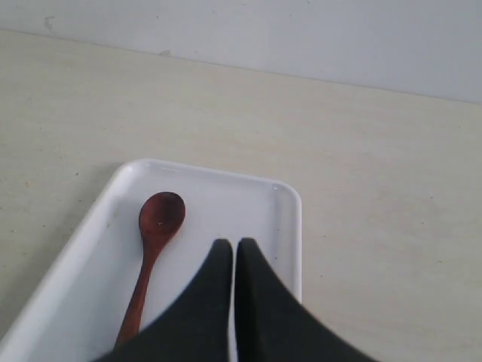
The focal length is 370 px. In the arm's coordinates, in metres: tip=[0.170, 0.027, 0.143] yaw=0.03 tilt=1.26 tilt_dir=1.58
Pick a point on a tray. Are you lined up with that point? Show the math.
Tray: at (227, 189)
Spot straight below the gripper: below the picture
Error right in the picture ~ 0.000 m
Error up in the picture ~ 0.223 m
Picture right, in the arm's axes = (cos(yaw), sin(yaw)) = (cos(0.03), sin(0.03)) = (1.000, 0.030)
Picture up, in the arm's axes = (-sin(yaw), cos(yaw)) = (-0.030, 1.000)
Move = error right * picture right + error up * picture up = 0.000 * (1.000, 0.030) + 0.223 * (-0.030, 1.000) = (-0.007, 0.223) m
New position = tip + move = (0.170, 0.027) + (-0.007, 0.223) = (0.163, 0.250) m
Distance to move = sqrt((-0.007)**2 + 0.223**2) = 0.223 m
Lined up (within 0.02 m)? 0.223 >= 0.02, so no
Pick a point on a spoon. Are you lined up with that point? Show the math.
Spoon: at (154, 241)
Spot straight below the gripper: below the picture
Error right in the picture ~ -0.062 m
Error up in the picture ~ 0.140 m
Picture right, in the arm's axes = (cos(yaw), sin(yaw)) = (cos(0.03), sin(0.03)) = (1.000, 0.030)
Picture up, in the arm's axes = (-sin(yaw), cos(yaw)) = (-0.030, 1.000)
Move = error right * picture right + error up * picture up = -0.062 * (1.000, 0.030) + 0.140 * (-0.030, 1.000) = (-0.066, 0.138) m
New position = tip + move = (0.170, 0.027) + (-0.066, 0.138) = (0.104, 0.165) m
Distance to move = sqrt((-0.066)**2 + 0.138**2) = 0.153 m
Lined up (within 0.02 m)? 0.153 >= 0.02, so no
